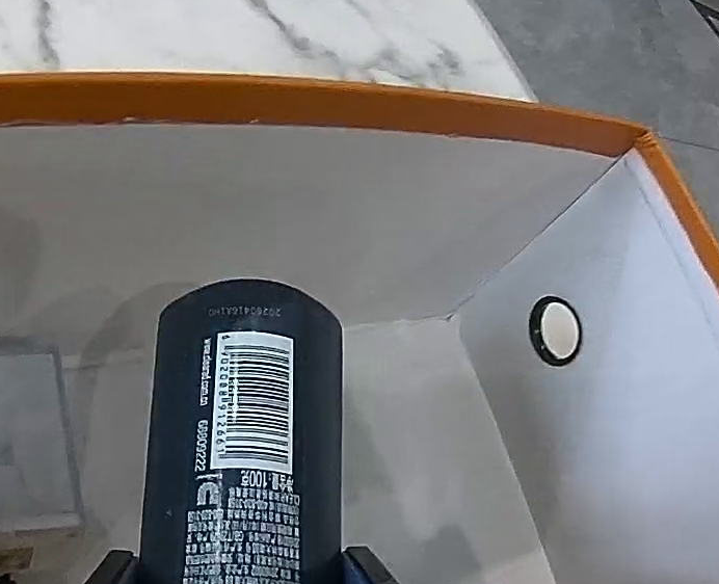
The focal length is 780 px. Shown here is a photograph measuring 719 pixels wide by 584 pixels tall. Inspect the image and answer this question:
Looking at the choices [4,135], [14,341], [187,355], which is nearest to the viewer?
[4,135]

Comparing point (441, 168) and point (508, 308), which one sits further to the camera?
point (508, 308)

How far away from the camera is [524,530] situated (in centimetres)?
25.5

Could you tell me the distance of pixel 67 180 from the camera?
140mm

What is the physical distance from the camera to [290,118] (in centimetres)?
15.3

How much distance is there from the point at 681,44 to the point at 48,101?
191.0 centimetres

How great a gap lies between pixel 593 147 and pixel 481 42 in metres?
0.237

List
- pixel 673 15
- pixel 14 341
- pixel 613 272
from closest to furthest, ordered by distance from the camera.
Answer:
pixel 14 341 → pixel 613 272 → pixel 673 15

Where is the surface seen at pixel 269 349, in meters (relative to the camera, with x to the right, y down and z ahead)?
(-0.017, 0.011, 0.147)

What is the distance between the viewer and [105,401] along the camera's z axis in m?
0.209

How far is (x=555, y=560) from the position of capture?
250 millimetres

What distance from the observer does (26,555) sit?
6.17 inches

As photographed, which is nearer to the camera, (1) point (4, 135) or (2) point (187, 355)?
(1) point (4, 135)

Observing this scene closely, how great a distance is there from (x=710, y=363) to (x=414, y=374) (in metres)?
0.104

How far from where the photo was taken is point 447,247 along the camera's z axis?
235 mm

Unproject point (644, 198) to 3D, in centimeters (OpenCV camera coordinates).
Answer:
(8.2, -2.8, 21.1)

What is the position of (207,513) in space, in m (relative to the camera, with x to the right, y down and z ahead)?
(-0.026, 0.038, 0.129)

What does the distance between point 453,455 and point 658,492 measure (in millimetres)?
72

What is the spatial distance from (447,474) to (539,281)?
0.070 meters

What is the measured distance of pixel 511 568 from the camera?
0.245 meters

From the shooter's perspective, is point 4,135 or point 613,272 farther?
point 613,272

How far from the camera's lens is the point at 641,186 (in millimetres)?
211

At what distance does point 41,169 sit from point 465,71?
303 mm
